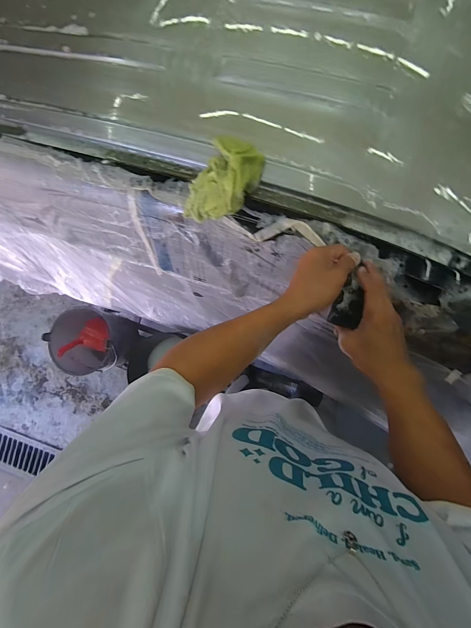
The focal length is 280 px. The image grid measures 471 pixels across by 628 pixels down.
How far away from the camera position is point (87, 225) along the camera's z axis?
0.699m

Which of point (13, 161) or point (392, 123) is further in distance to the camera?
point (13, 161)

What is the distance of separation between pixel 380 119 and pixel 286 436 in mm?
552

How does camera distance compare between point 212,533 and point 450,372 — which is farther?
point 450,372

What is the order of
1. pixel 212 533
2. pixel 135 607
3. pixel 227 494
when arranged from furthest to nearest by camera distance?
1. pixel 227 494
2. pixel 212 533
3. pixel 135 607

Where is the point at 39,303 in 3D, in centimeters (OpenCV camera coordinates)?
(-165.9, -9.0, 241.4)

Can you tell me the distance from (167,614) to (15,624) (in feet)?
0.219

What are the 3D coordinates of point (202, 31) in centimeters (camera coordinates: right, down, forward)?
(-6.1, -53.7, 52.7)

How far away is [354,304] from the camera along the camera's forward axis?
0.423 metres

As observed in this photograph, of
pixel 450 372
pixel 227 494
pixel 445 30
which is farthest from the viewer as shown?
pixel 450 372

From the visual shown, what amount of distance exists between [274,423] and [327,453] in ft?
0.239

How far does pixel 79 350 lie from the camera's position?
132.7 centimetres

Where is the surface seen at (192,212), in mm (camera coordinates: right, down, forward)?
(-81, -191, 528)

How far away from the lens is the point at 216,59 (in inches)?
20.60

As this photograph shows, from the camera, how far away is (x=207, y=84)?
52.7cm

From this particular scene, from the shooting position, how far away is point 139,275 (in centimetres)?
85.5

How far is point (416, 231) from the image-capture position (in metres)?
0.505

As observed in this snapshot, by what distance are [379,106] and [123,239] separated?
1.957 ft

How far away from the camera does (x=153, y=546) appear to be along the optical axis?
161 mm

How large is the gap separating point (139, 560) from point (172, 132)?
634 millimetres

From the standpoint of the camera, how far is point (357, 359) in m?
0.414

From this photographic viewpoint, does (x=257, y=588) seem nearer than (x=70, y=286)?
Yes

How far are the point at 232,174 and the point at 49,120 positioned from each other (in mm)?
454
